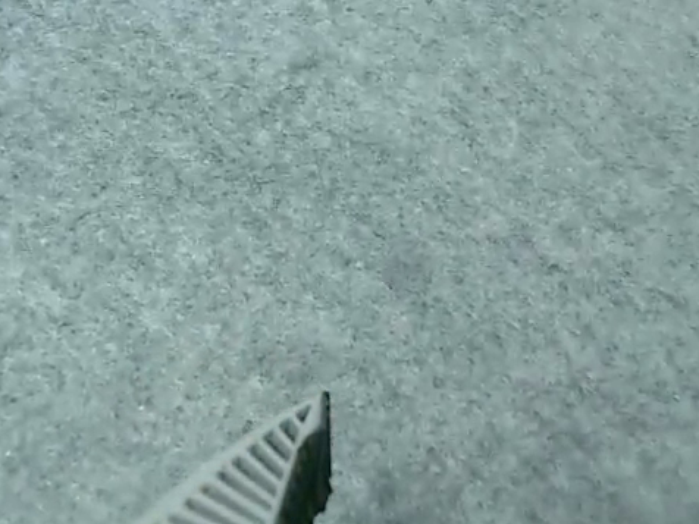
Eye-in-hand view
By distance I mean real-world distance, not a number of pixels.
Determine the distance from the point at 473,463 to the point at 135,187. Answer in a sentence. The point at 135,187 lies at a distance from the point at 473,463 of about 10.5 cm.
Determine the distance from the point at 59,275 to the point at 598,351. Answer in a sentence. The point at 598,351 lies at a distance from the point at 59,275 of about 13.3 cm.
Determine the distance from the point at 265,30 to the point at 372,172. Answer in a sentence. The point at 372,172 lies at a distance from the point at 265,30 of about 5.3 cm.
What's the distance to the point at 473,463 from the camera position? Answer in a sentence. The range from the camera to the point at 473,463 is 15.0 cm.
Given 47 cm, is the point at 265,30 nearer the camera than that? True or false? true
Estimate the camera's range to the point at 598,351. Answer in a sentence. The point at 598,351 sits 17.1 cm from the camera.
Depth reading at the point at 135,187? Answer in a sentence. The camera sees the point at 135,187 at a depth of 16.7 cm.
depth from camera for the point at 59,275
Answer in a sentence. Seen from the camera, the point at 59,275 lies at a depth of 15.5 cm.
